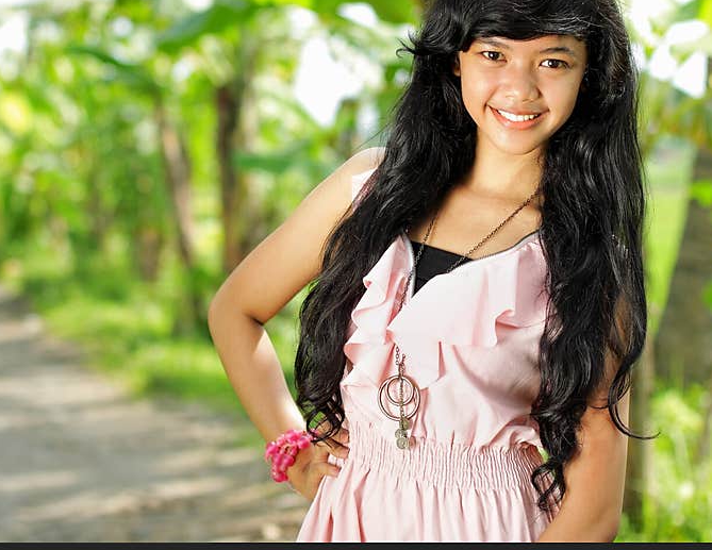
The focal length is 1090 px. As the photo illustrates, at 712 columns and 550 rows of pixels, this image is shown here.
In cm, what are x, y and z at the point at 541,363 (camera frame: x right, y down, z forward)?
(27, 13, 157)

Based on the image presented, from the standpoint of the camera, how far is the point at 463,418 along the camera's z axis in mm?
1617

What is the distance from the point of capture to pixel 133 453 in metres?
5.06

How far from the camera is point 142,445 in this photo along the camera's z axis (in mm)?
5166

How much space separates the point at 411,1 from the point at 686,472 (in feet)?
6.41

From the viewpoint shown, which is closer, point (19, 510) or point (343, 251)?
point (343, 251)

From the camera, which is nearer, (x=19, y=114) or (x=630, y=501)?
(x=630, y=501)

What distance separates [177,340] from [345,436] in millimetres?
5300

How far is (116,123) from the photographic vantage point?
8.29 m

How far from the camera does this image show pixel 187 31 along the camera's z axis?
3.80 m

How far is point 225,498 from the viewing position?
4403 mm

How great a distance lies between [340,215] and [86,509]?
2937 millimetres

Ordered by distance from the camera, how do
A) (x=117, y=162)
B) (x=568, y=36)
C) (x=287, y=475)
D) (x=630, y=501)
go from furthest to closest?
(x=117, y=162) → (x=630, y=501) → (x=287, y=475) → (x=568, y=36)

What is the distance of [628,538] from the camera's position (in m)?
3.41

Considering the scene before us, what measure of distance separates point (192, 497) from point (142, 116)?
4476 millimetres

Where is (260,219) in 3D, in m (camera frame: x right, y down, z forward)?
(-0.60, -0.35, 6.84)

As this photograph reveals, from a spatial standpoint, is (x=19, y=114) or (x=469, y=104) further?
(x=19, y=114)

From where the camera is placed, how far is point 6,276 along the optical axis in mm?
10717

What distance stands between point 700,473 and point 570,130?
2520 mm

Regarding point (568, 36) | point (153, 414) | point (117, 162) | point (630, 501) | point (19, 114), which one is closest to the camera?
point (568, 36)

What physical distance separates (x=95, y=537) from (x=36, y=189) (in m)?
7.28

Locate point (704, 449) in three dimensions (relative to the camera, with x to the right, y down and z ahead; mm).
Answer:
(1235, 619, 3914)

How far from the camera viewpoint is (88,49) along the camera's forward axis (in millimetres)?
5848
